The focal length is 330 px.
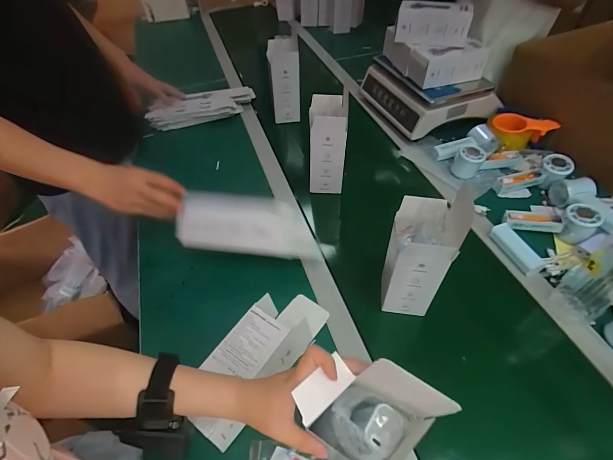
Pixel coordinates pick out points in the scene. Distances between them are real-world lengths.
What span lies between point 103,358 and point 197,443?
0.621 ft

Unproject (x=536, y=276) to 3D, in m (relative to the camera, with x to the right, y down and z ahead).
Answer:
(0.409, 0.082, 0.592)

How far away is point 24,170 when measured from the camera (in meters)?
0.530

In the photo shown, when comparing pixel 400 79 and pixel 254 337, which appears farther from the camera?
pixel 400 79

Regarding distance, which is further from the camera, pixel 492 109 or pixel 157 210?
pixel 492 109

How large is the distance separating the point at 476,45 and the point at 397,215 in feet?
2.238

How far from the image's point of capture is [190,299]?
0.614 m

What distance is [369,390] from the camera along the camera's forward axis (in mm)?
334

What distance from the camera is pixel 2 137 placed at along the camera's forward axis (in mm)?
501

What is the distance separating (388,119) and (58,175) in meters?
0.745

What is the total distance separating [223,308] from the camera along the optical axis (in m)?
0.614

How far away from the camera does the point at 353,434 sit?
0.296 meters

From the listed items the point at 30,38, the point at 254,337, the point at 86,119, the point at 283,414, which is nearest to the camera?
the point at 283,414

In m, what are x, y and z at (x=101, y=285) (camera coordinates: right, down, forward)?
(-0.818, 0.222, 1.329)

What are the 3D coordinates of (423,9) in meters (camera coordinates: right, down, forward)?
(0.280, -0.530, 0.799)

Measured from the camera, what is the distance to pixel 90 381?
12.79 inches

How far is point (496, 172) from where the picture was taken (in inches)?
30.42

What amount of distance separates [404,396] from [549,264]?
0.470m

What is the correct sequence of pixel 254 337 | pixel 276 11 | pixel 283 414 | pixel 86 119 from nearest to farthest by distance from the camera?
pixel 283 414, pixel 254 337, pixel 86 119, pixel 276 11

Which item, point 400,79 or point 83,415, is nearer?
point 83,415

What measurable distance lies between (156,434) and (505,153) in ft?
2.753

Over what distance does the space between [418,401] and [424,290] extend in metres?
0.236

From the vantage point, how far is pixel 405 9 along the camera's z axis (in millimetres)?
820
